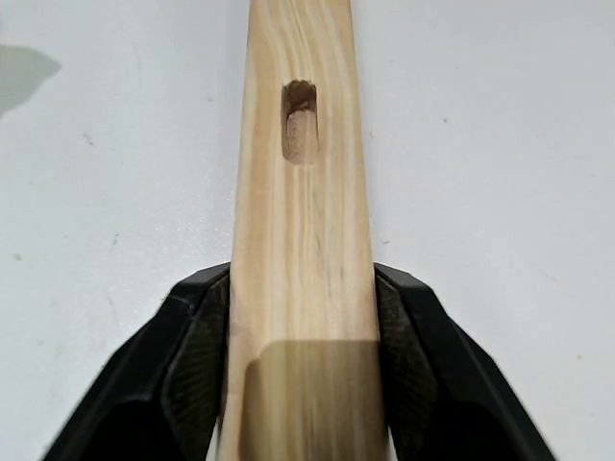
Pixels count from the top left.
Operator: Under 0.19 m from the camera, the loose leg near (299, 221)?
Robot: yes
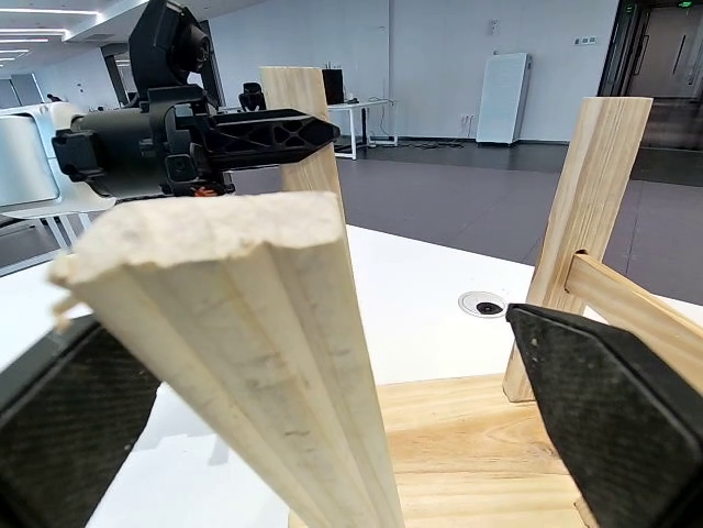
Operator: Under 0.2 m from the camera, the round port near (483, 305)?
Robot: no
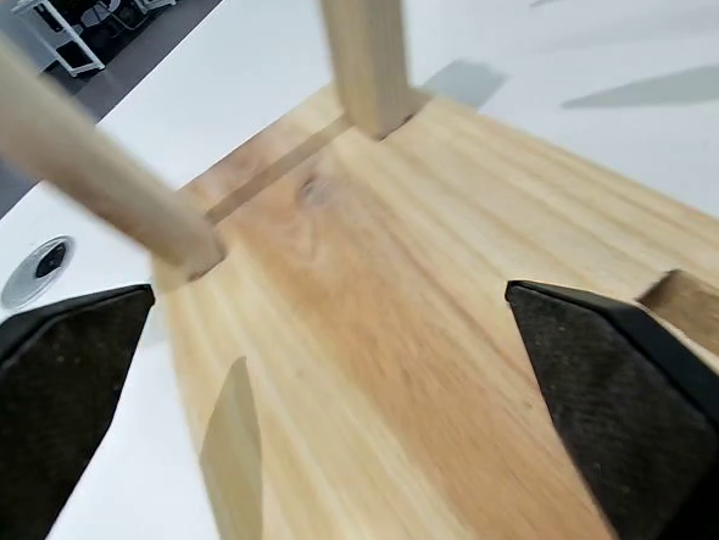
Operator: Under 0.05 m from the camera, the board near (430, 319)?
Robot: no
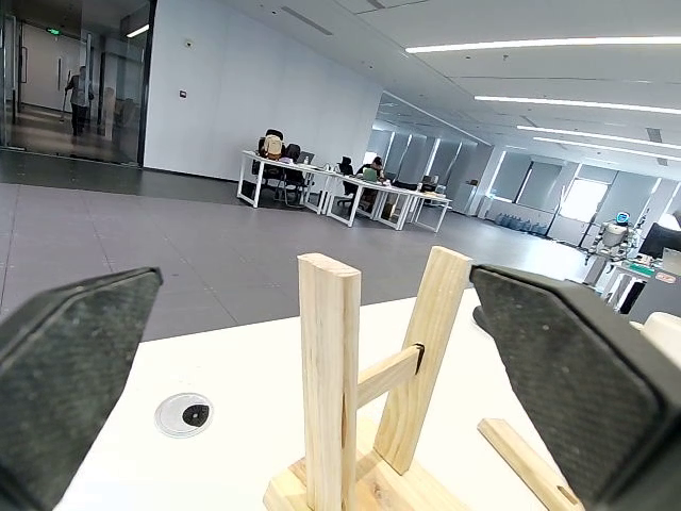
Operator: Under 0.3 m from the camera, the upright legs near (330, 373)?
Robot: yes
